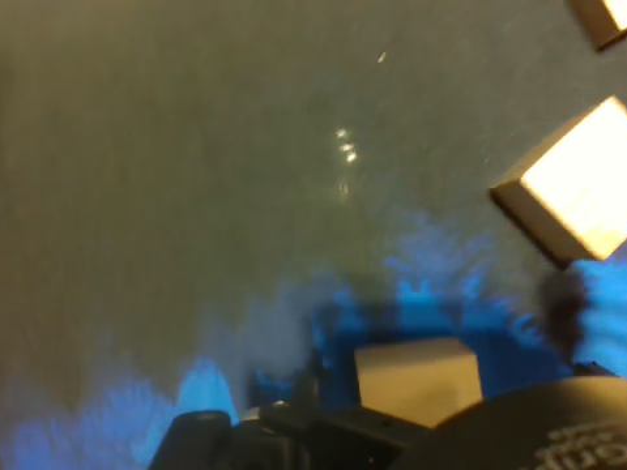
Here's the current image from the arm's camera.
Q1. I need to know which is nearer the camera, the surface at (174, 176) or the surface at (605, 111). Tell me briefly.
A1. The surface at (605, 111) is the nearer one.

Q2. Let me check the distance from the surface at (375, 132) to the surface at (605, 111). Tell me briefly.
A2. The distance is about 10.3 cm.

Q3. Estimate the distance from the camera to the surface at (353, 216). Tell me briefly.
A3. Depth: 29.1 cm.

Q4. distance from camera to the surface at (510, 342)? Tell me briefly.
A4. About 28.9 cm from the camera.

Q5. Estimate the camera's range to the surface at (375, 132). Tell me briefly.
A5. It's about 29.0 cm away.

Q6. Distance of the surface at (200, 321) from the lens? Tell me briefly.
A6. Depth: 29.5 cm.

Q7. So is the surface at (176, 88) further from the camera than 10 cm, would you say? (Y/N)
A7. Y

